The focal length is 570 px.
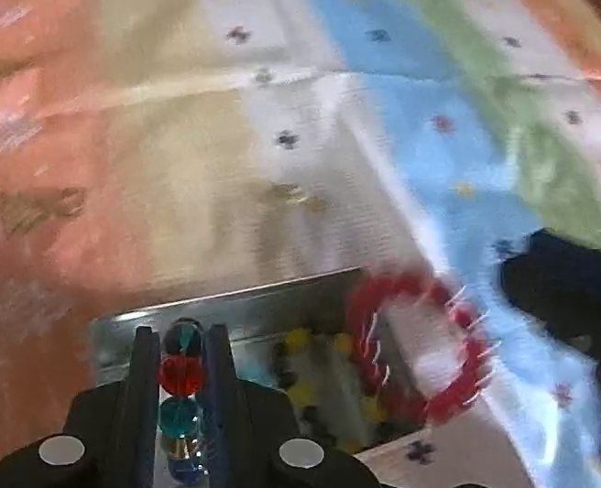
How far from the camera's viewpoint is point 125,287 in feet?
1.026

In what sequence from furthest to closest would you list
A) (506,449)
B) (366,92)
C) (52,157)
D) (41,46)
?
(366,92) > (41,46) > (52,157) > (506,449)

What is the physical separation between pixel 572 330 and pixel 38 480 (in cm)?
13.6

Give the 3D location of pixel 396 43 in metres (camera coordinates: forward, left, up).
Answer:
(0.501, -0.095, 0.184)

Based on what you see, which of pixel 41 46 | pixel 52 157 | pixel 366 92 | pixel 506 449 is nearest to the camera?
pixel 506 449

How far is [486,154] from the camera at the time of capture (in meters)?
0.457

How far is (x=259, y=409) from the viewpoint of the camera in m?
0.093

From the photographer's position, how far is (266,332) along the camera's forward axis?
0.307 m

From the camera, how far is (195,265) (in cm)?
33.3

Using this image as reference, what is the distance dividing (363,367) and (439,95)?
0.275m

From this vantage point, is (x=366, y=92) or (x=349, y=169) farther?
(x=366, y=92)

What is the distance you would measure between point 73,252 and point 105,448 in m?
0.257

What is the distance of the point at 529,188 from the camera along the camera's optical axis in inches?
17.93

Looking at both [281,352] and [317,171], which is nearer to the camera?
[281,352]

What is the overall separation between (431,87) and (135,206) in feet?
0.931

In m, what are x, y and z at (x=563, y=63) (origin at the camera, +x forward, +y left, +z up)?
(0.590, -0.320, 0.201)

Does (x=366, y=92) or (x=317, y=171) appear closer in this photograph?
(x=317, y=171)

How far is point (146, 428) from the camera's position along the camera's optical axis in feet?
0.279

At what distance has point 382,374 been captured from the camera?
28.5cm

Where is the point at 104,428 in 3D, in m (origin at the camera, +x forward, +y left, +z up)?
(0.084, 0.031, -0.031)

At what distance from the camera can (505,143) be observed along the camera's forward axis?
1.543ft

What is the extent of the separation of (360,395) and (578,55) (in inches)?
21.48

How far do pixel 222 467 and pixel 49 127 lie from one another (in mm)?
335
